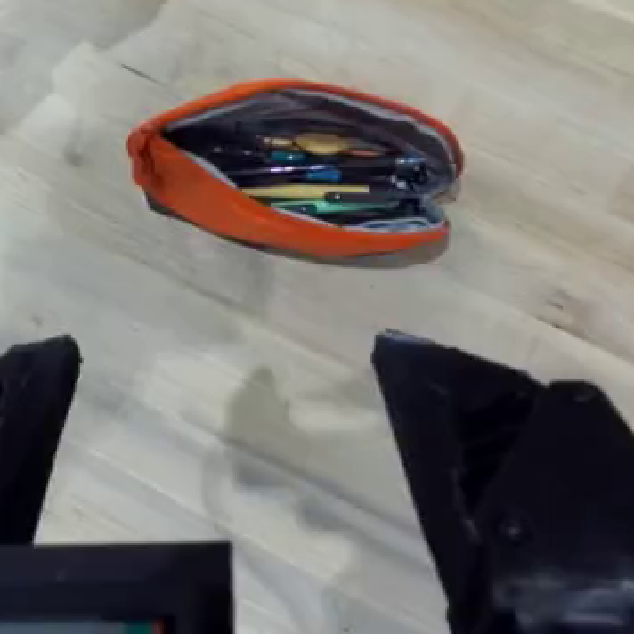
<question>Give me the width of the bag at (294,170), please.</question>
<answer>4.5 inches</answer>
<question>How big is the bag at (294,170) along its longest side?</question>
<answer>9.4 inches</answer>
